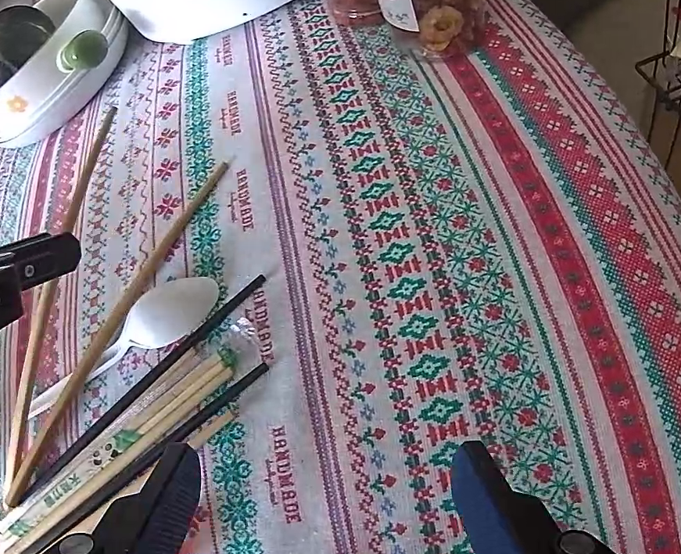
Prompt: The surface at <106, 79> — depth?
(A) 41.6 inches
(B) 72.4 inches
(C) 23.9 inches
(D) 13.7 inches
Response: D

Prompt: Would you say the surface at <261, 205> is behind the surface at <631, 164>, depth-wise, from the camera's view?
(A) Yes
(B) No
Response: A

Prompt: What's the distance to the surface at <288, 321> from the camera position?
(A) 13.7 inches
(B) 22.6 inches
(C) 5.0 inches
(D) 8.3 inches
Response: D

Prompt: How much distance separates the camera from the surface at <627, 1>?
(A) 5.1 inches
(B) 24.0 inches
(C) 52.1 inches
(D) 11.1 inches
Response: B

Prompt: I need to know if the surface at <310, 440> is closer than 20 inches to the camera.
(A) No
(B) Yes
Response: B

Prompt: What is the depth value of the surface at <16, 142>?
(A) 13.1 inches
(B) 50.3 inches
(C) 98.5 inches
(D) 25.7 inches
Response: A

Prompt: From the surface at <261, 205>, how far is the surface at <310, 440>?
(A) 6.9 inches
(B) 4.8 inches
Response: B

